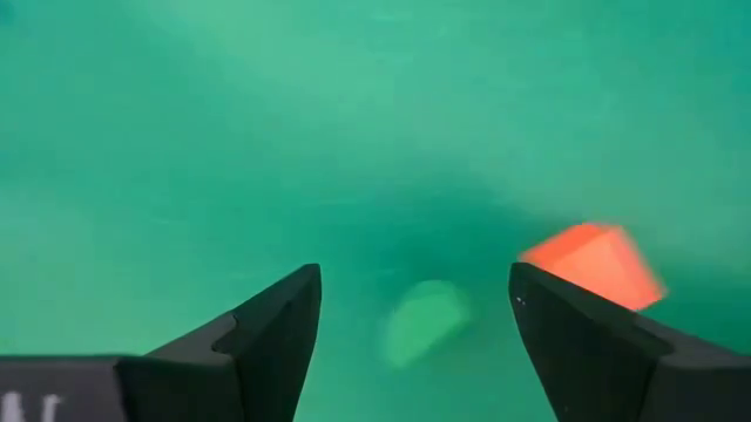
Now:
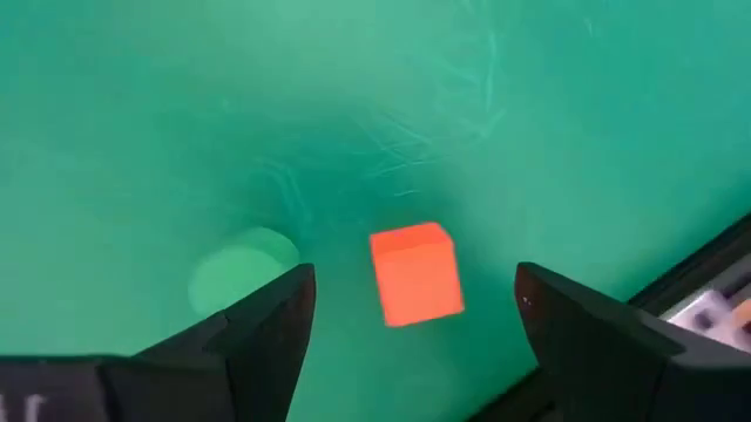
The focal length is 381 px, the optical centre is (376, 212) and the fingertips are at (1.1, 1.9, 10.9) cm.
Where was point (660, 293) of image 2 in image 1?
out of view
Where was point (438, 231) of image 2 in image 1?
[591, 229]
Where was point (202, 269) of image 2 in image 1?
[386, 324]
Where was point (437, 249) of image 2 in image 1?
[598, 244]
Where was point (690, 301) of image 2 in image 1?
out of view
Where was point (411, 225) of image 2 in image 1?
[559, 233]
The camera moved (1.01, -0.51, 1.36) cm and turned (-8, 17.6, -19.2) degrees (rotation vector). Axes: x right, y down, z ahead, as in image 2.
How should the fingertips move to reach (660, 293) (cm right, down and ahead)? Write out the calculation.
In image 1: out of view, so can't triangulate
Depth by eye ≈ 18.0 cm
Right of the camera ≈ 13.6 cm
Down from the camera ≈ 3.9 cm
From the fingertips = (right, down, depth) - fingertips = (13.6, 3.9, 18.0) - (1.1, 1.9, 10.9) = (12.5, 2.0, 7.1) cm
Between the fingers? no
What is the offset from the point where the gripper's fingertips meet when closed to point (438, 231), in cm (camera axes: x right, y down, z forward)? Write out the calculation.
In image 1: (591, 229)
Lens distortion: small, but the point shifts too little to triangulate reliably
Depth by eye ≈ 15.8 cm
Right of the camera = (x - centre x) · depth / focal length = (438 - 376) · 15.8 / 381 = 2.6 cm
Down from the camera = (y - centre y) · depth / focal length = (231 - 212) · 15.8 / 381 = 0.8 cm
From the fingertips = (right, down, depth) - fingertips = (2.6, 0.8, 15.8) - (1.1, 1.9, 10.9) = (1.5, -1.1, 4.9) cm
Between the fingers? no
